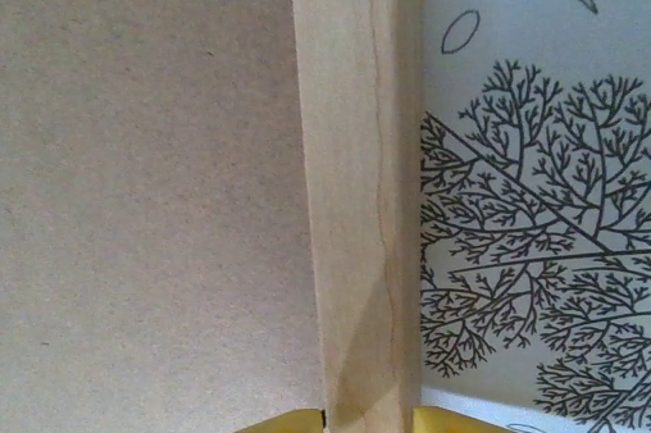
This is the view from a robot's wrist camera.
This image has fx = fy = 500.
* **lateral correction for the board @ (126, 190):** left
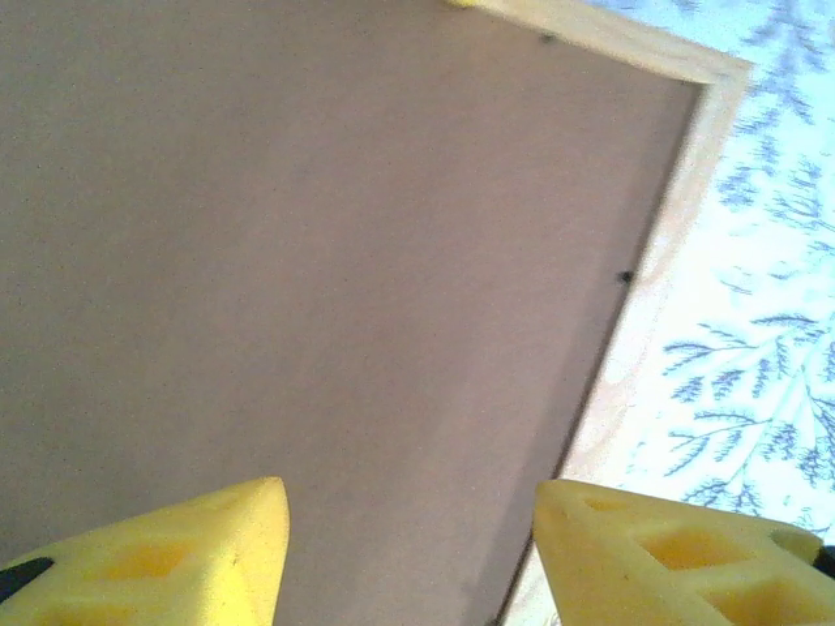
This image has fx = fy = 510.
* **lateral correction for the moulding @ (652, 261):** right
